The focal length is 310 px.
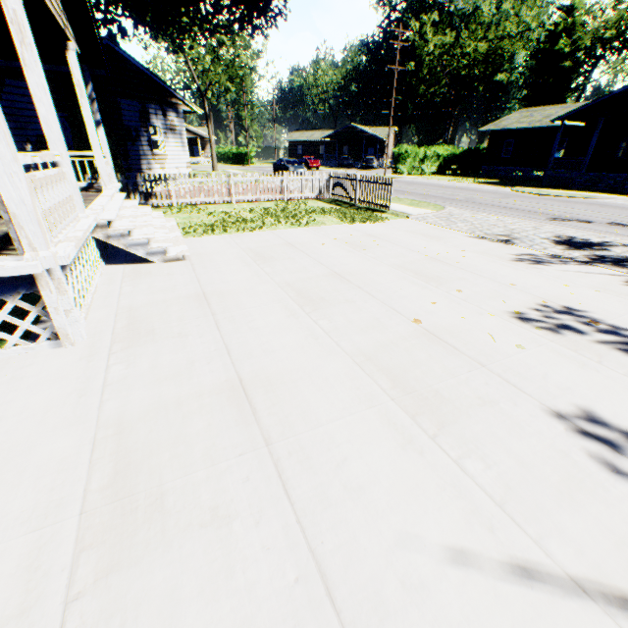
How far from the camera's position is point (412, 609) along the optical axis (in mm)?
1621

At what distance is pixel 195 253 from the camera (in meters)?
7.28

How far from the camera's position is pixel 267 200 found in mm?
15523

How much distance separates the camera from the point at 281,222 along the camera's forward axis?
10477mm

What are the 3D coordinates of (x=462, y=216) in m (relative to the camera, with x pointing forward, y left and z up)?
(11.77, -5.57, 3.66)

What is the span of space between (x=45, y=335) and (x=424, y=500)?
4292 mm

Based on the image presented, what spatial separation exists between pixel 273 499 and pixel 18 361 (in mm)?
3389

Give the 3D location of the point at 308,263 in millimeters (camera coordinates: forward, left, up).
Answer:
(6715, 115, 1081)

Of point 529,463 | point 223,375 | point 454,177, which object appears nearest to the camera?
point 529,463

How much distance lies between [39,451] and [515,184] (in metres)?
30.8

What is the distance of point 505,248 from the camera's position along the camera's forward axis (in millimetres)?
7938

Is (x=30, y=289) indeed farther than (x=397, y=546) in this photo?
Yes

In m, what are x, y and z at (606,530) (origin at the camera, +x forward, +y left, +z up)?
(1.97, -1.84, -1.36)

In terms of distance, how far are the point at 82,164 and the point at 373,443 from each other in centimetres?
1535

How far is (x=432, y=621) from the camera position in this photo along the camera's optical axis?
62.2 inches

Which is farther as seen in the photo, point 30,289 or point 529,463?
point 30,289

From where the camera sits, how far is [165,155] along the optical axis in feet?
62.8

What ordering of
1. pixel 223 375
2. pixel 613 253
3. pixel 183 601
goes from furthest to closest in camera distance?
pixel 613 253, pixel 223 375, pixel 183 601

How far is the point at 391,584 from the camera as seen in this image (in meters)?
1.72

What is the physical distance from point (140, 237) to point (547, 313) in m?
7.22

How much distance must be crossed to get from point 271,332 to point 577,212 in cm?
1532

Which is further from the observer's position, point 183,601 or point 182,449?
point 182,449

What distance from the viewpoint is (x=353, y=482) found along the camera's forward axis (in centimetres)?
225
